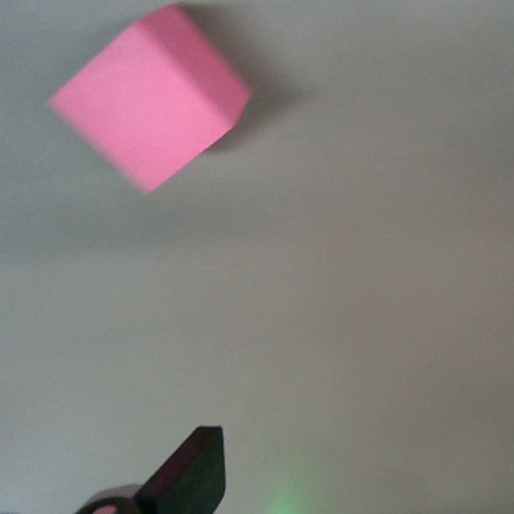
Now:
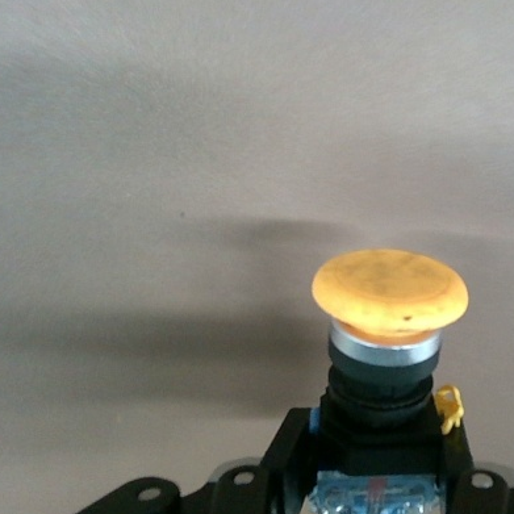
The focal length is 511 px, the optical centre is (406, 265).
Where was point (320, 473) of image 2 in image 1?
moved
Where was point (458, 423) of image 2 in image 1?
on the gripper
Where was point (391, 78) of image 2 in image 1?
out of view
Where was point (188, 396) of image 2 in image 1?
out of view
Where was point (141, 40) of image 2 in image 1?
out of view
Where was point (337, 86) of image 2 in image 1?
out of view
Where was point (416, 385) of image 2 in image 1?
moved
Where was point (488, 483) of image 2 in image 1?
on the gripper
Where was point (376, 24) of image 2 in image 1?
out of view
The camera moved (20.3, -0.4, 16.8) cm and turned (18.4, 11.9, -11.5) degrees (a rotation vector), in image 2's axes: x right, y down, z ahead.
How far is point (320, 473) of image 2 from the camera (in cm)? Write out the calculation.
Same point in image 1: it moved, so can't triangulate
Depth ≈ 13.7 cm
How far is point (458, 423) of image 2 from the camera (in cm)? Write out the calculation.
Same point in image 1: it moves with the camera, so can't triangulate
Depth ≈ 14.9 cm
